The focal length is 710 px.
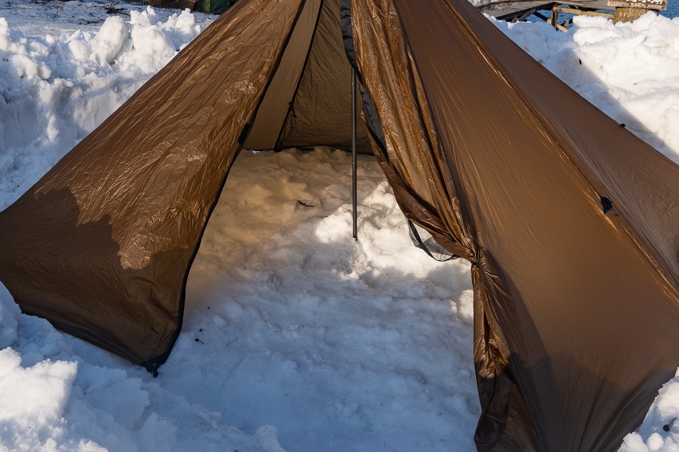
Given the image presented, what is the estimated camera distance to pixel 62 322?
3.64m

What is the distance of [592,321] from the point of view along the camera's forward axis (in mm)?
3530

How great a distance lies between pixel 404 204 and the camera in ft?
11.7

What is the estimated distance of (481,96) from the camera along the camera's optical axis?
148 inches

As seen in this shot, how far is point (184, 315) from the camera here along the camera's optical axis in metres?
3.92

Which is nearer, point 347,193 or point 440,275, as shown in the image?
point 440,275

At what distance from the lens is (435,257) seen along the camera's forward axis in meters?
4.33

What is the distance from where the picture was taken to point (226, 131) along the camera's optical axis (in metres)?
3.75

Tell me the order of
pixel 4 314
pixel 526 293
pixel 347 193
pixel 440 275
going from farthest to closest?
pixel 347 193, pixel 440 275, pixel 526 293, pixel 4 314

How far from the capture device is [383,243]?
4730 millimetres

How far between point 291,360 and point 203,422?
28.7 inches

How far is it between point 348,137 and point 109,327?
300cm

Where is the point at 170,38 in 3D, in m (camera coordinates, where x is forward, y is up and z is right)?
(6.26, 1.70, -1.53)

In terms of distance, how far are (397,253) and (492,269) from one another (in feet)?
4.28

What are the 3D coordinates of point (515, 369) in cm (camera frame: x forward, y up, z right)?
(322, -61, 75)

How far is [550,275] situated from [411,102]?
1.06 metres

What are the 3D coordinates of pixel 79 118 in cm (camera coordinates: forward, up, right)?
(561, 87, -213)

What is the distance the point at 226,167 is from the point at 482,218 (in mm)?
1333

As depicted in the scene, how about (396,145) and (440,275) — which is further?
(440,275)

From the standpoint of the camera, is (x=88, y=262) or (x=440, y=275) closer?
(x=88, y=262)

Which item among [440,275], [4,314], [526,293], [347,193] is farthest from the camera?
[347,193]

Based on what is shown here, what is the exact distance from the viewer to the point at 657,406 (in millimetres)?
3272

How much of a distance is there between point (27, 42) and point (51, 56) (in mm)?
216
